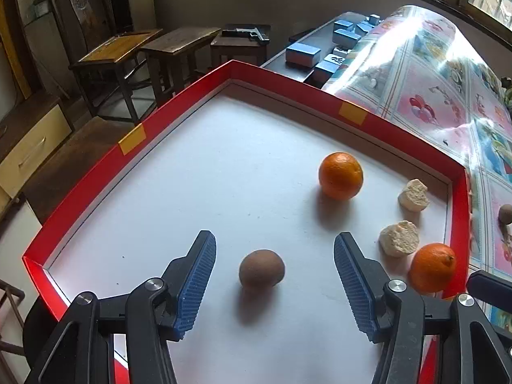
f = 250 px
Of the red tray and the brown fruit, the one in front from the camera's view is the brown fruit.
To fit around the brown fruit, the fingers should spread 2.4 cm.
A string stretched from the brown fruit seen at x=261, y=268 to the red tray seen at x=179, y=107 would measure 15.3 cm.
